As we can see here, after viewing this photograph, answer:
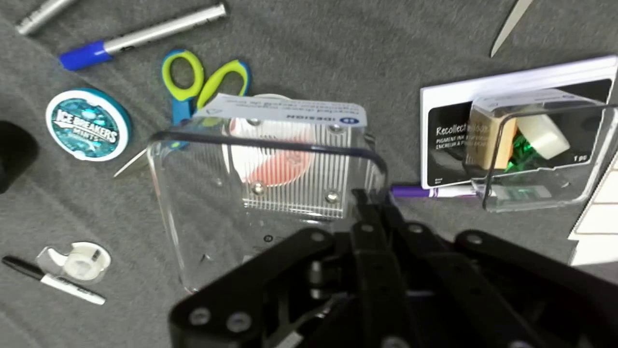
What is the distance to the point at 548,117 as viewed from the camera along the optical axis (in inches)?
13.16

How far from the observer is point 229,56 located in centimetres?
35.0

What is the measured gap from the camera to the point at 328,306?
0.122 metres

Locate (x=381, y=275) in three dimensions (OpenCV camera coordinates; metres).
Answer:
(0.019, 0.026, 0.094)

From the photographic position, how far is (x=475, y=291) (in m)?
0.088

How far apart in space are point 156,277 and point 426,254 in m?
0.481

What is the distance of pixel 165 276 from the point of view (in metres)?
0.499

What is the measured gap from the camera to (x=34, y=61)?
0.346m

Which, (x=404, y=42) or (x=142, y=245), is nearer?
(x=404, y=42)

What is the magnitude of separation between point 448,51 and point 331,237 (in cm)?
30.5

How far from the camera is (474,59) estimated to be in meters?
0.360

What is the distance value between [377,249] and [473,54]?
1.050 ft

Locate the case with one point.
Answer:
[285, 194]

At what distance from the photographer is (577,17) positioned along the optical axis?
0.343m

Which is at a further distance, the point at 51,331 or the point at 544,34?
the point at 51,331

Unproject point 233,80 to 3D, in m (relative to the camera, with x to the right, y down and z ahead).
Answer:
(-0.077, -0.097, 0.362)

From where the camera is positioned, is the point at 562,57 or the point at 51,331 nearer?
the point at 562,57

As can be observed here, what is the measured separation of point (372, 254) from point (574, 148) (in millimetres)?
352
